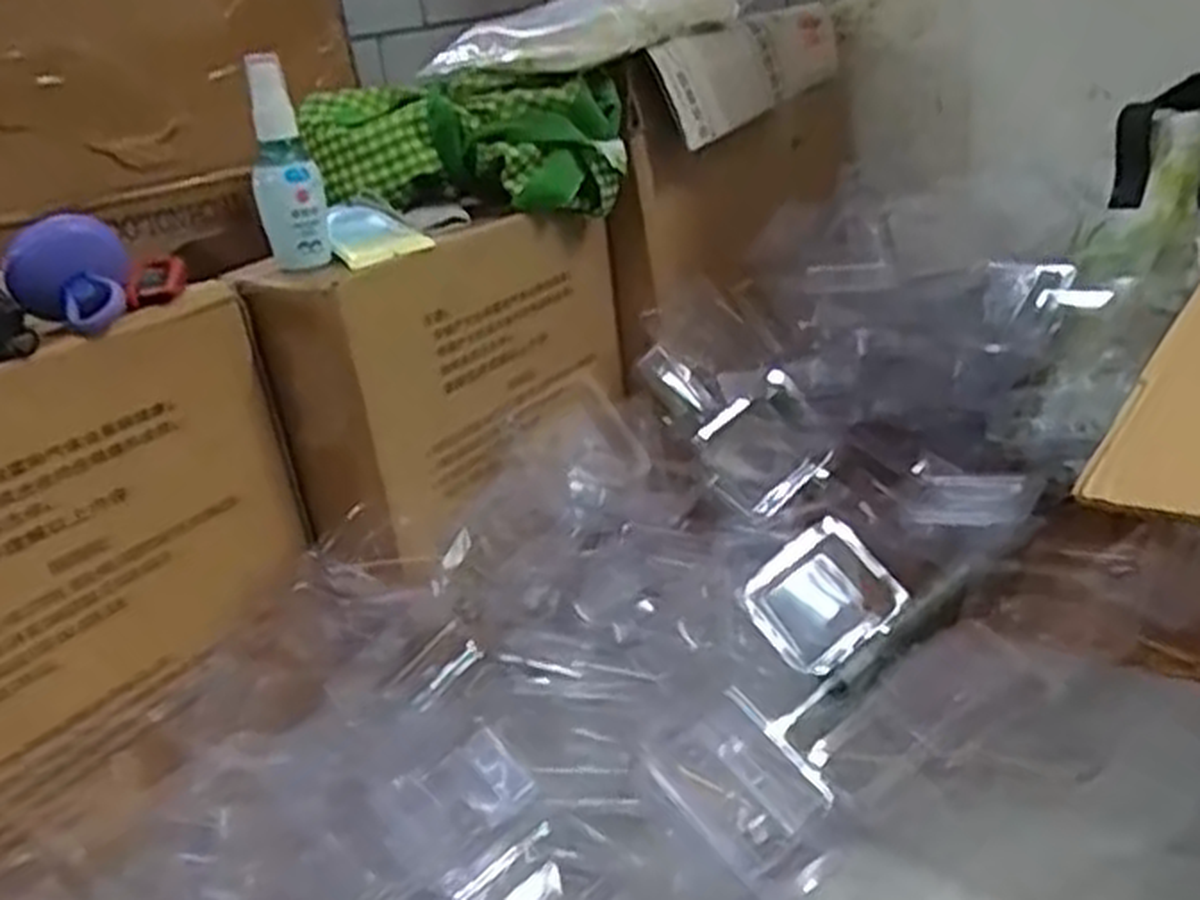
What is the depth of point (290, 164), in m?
0.587
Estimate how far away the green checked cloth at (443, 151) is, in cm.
71.6
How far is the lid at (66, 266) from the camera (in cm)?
52.2
